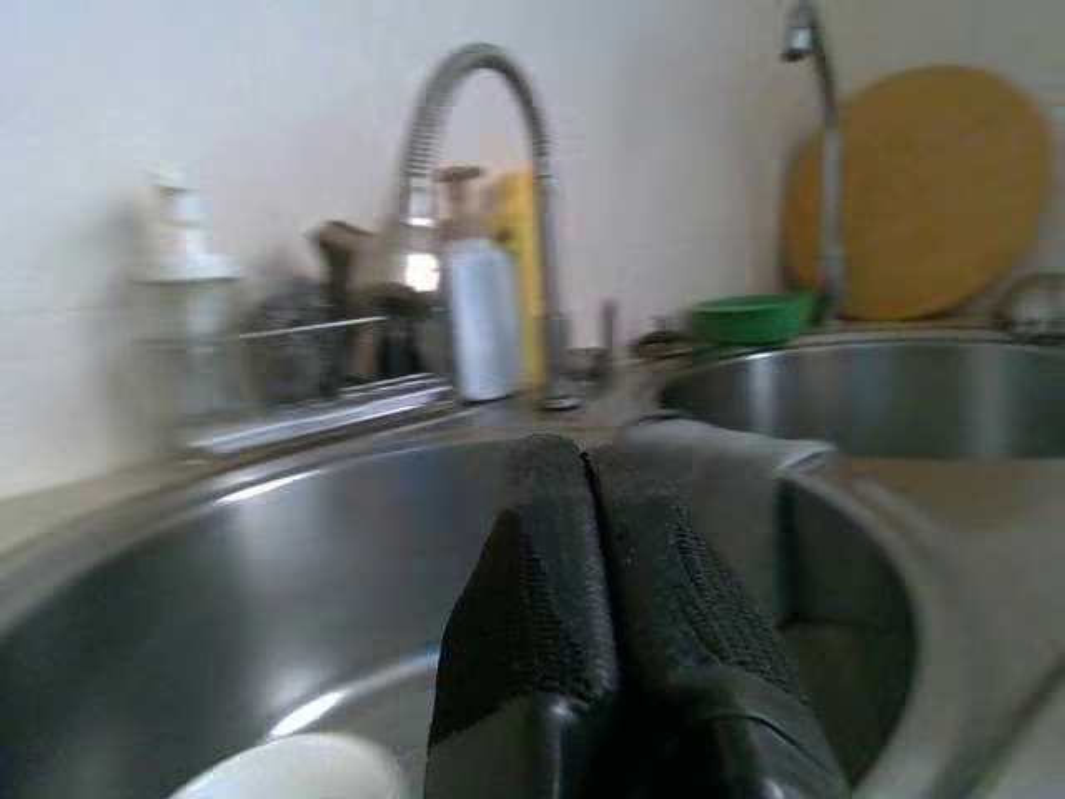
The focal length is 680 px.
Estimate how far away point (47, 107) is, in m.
0.409
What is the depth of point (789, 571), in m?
0.360
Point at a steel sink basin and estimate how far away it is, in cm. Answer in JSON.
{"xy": [353, 553], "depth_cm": 44.4}
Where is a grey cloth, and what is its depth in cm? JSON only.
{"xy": [723, 470], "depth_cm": 39.6}
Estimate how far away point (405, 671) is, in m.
0.449
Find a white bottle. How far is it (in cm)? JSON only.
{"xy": [478, 267], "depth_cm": 53.8}
